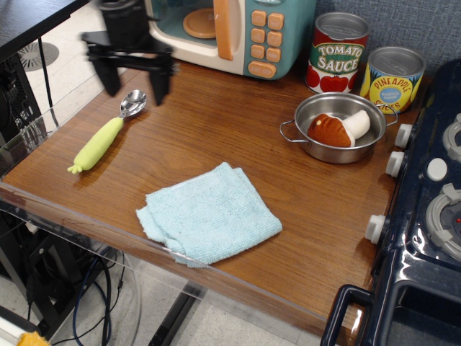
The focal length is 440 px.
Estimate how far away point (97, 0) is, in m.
0.40
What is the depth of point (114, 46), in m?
0.43
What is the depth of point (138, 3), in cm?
40.2
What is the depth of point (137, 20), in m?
0.42
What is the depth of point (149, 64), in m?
0.44
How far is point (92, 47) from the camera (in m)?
0.45
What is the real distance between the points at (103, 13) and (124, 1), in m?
0.03
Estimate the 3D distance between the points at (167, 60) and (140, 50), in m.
0.03
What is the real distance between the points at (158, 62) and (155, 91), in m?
0.03
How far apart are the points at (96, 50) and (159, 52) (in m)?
0.07
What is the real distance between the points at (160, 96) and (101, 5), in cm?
10.3
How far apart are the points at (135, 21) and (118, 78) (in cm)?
8.9
